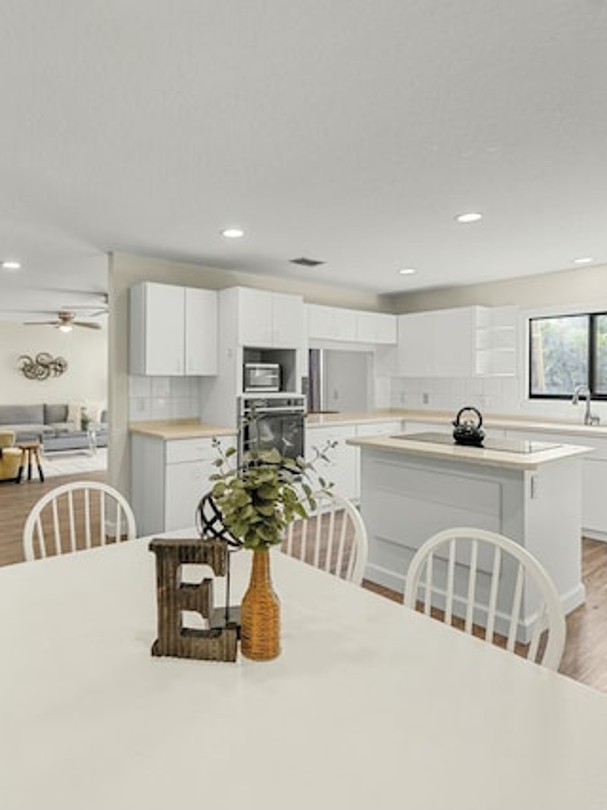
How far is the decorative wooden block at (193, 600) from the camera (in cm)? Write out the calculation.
Edges: (193, 538), (193, 659)
Real size ≈ 26.3 cm
Size in pixels = 659 - 538 = 121 px
Focal length ≈ 540 px
Distance from the camera = focal length · real size / size in pixels = 540 · 26.3 / 121 = 117.4 cm
